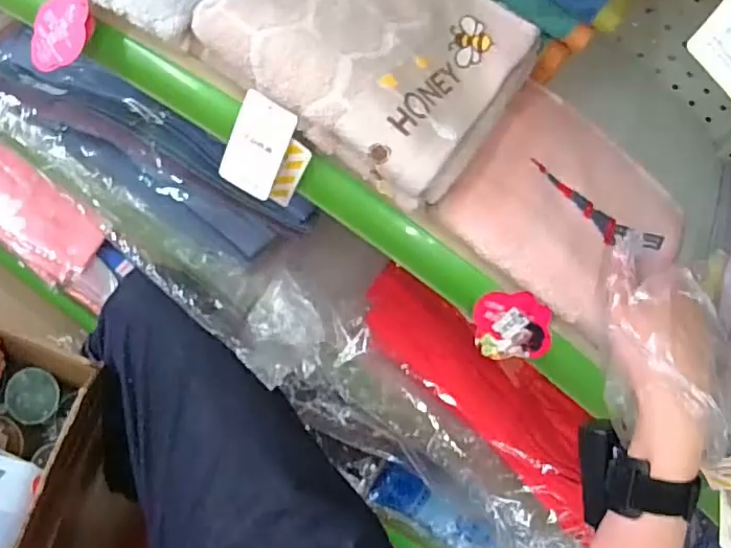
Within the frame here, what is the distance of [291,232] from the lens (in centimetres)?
64.0

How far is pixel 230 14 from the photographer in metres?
0.368

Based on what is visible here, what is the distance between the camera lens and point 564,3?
0.413 m

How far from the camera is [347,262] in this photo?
68.2 centimetres

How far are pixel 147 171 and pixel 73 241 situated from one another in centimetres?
28.7

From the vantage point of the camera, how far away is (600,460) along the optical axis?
1.302 ft

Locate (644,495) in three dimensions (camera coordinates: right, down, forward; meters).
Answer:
(0.169, 0.123, 0.341)

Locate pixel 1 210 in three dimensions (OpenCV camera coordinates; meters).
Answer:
(-0.504, -0.102, 0.806)

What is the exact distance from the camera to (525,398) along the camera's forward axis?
64.7 cm

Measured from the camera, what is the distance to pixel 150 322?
57.3cm

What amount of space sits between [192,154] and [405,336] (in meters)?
0.280

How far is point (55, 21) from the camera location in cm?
39.6

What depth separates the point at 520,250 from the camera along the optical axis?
1.366ft

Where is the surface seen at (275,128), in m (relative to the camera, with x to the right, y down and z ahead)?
(-0.056, -0.095, 0.409)
